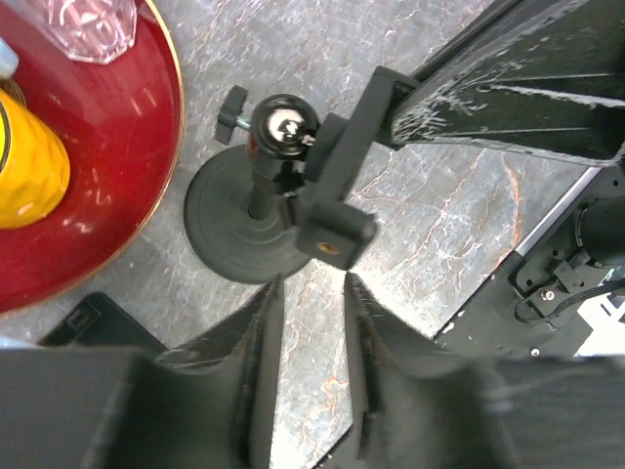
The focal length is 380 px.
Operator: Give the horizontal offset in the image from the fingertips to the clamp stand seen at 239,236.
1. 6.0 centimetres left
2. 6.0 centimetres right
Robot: 1
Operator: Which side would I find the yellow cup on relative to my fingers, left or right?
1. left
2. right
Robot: 1
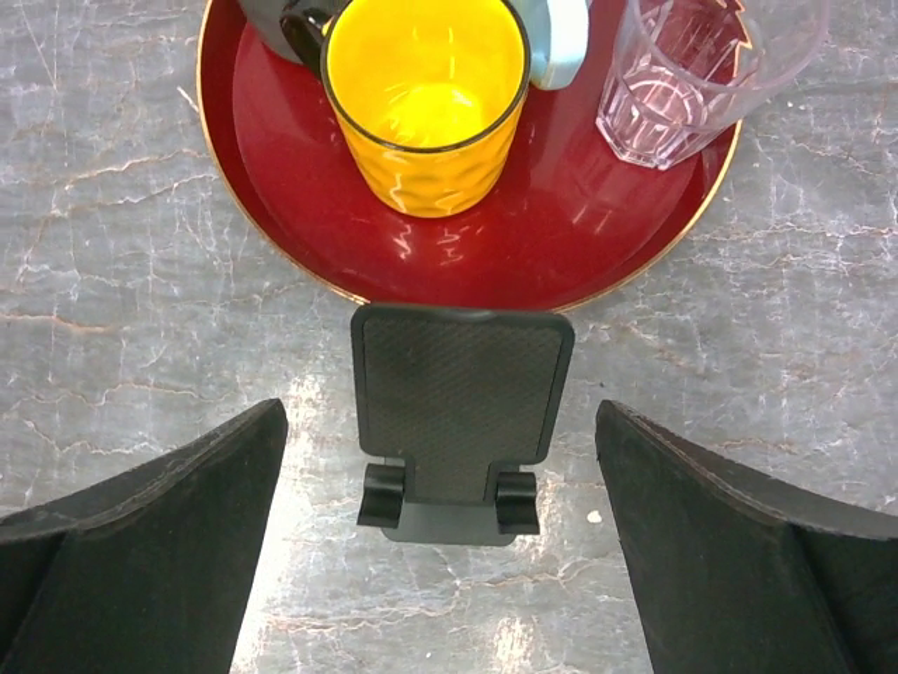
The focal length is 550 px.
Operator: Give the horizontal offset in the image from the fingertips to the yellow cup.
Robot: 0.8 centimetres left
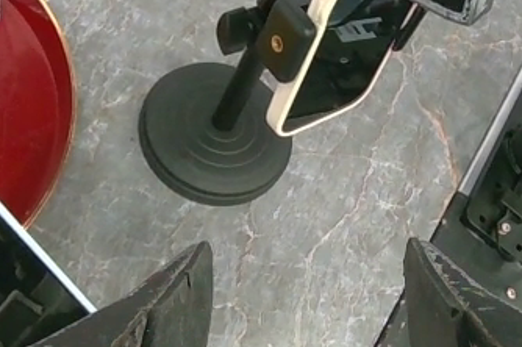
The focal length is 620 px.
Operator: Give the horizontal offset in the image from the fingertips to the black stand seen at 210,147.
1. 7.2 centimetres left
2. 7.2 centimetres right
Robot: 1
